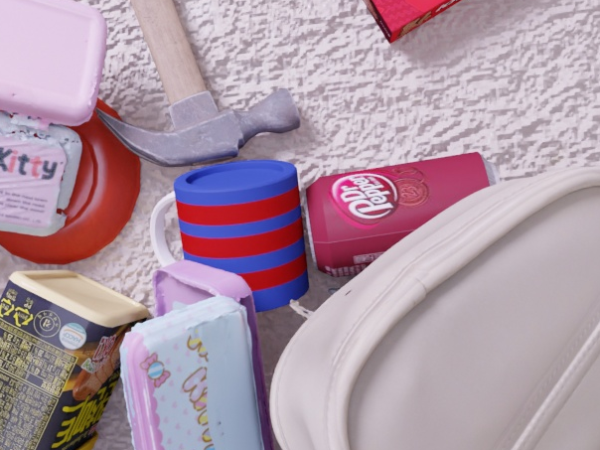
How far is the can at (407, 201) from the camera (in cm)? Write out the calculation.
Opposite edges: (306, 215), (496, 181)
Physical size ~ 11.8 cm
Size in pixels = sqrt((496 - 306)**2 + (215 - 181)**2) = 193 px
Focal length ~ 910 px
Distance = focal length * physical size / size in pixels = 910 * 11.8 / 193 = 55.6 cm
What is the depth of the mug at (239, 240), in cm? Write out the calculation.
Opposite edges: (150, 235), (304, 235)
Physical size ~ 9.6 cm
Size in pixels = 304 - 150 = 154 px
Distance = focal length * physical size / size in pixels = 910 * 9.6 / 154 = 56.7 cm
